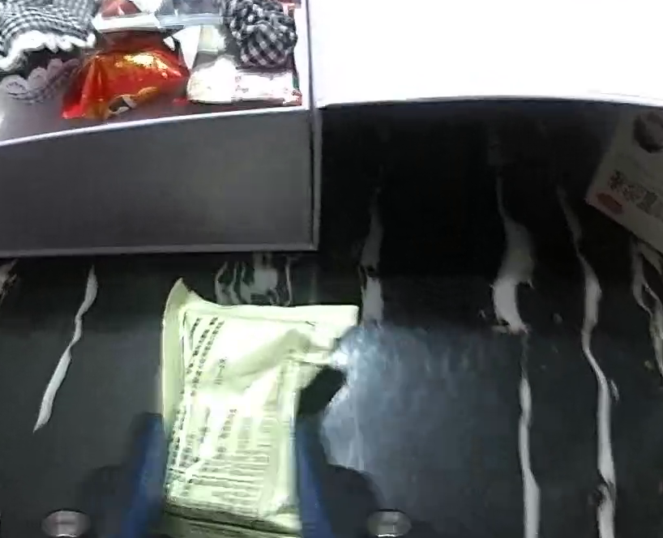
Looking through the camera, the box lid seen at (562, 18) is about sixteen centimetres away.
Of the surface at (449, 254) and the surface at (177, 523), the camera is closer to the surface at (177, 523).
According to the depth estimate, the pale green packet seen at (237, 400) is twelve centimetres from the camera.
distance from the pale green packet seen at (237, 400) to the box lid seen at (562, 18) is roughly eighteen centimetres
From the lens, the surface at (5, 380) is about fourteen centimetres away.
